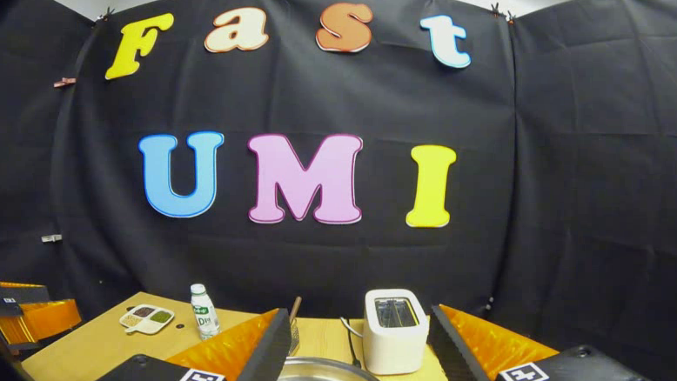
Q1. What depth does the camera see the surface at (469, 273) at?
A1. 38.6 inches

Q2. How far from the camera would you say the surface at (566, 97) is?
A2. 27.7 inches

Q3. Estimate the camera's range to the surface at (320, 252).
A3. 37.0 inches

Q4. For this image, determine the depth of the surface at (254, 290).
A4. 37.1 inches

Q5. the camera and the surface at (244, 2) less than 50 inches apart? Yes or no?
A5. yes

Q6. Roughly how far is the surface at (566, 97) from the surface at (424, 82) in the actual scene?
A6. 21.5 inches

